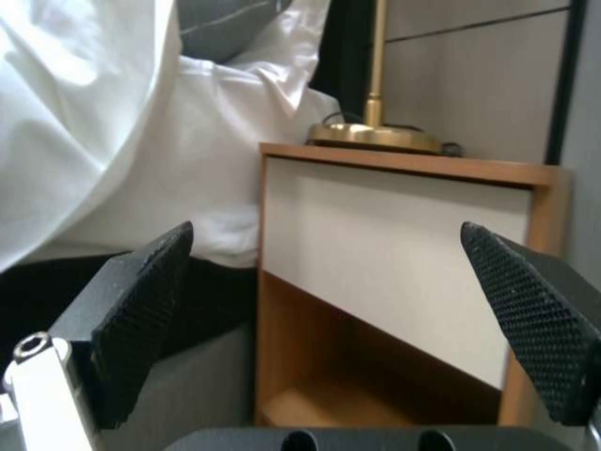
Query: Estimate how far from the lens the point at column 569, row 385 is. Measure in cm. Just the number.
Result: 7.4
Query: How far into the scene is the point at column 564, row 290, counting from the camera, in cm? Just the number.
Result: 7.9
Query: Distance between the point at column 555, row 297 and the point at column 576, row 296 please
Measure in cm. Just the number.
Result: 0.5
